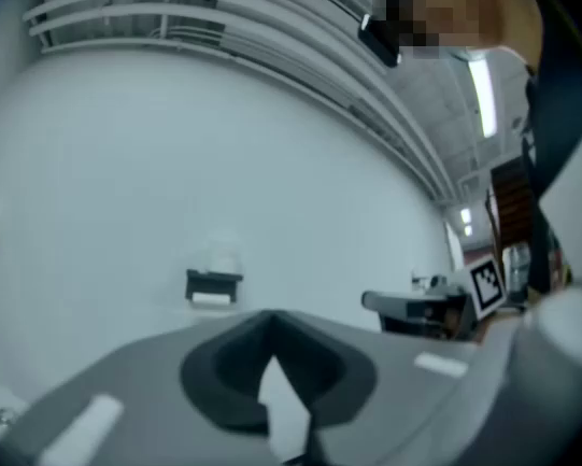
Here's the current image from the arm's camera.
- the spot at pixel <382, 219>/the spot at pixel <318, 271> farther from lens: the spot at pixel <382, 219>
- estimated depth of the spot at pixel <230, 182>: 61.8 cm
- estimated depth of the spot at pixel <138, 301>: 34.7 cm
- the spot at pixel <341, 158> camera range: 117.5 cm
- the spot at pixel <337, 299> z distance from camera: 79.2 cm
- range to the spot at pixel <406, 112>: 129.9 cm
